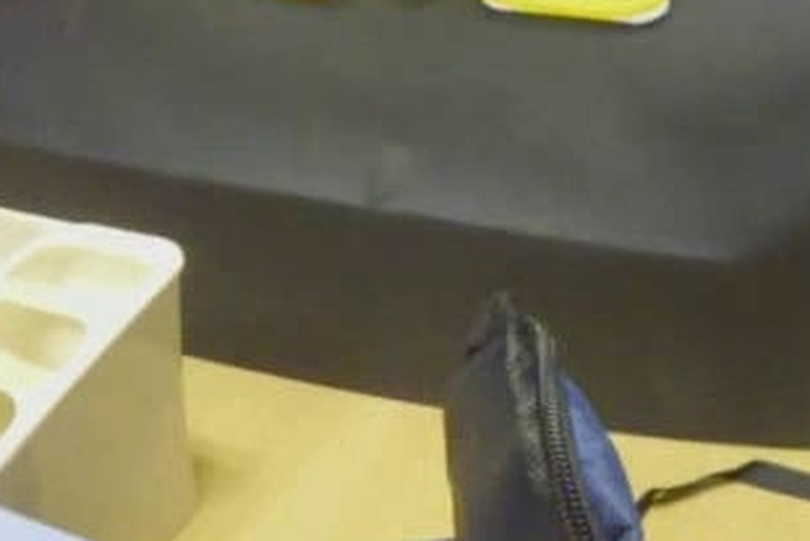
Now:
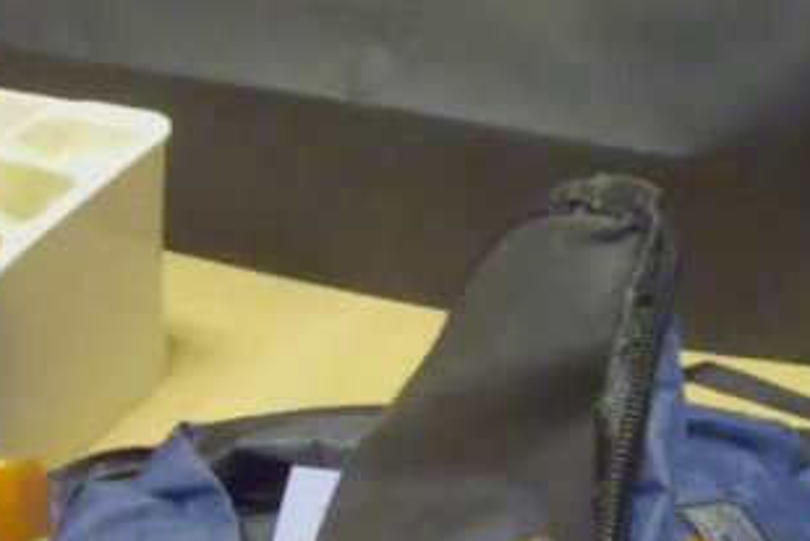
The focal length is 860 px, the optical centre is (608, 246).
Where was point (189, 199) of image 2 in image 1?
[206, 319]
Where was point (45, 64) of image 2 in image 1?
[40, 162]
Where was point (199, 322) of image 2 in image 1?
[225, 440]
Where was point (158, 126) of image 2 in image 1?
[168, 258]
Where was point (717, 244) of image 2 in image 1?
[764, 342]
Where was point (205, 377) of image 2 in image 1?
[239, 505]
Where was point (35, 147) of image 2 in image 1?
[38, 280]
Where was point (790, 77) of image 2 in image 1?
out of view
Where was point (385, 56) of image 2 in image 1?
[406, 153]
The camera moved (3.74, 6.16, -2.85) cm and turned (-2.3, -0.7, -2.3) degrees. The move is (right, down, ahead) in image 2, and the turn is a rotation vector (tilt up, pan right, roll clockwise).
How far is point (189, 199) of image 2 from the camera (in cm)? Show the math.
Match in image 1: (206, 319)
Lens distortion: too large to triangulate
Depth by eye ≈ 71.9 cm
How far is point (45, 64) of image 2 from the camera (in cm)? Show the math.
Match in image 1: (40, 162)
Lens distortion: too large to triangulate
Depth by eye ≈ 69.9 cm
